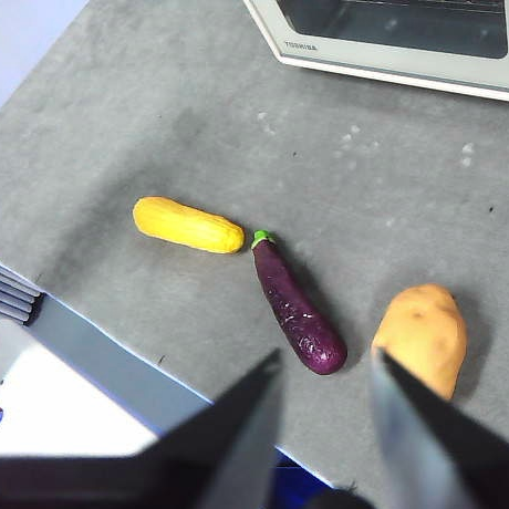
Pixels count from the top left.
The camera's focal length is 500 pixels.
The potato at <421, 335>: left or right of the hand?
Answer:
right
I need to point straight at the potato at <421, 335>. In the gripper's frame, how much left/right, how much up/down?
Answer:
right 63 millimeters, then down 96 millimeters
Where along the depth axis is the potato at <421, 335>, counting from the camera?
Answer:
340 millimeters
